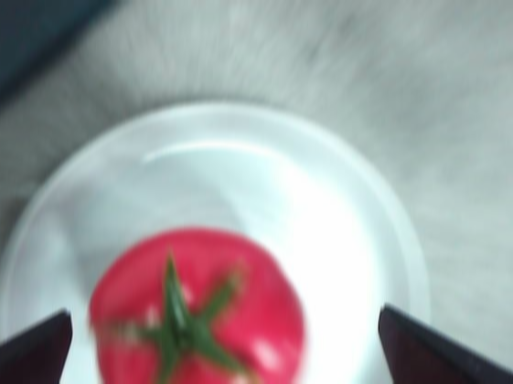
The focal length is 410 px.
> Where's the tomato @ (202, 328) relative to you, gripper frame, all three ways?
0.9 centimetres to the left; 0.9 centimetres down; 0.9 centimetres forward.
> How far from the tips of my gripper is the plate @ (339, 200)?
9.9 centimetres.
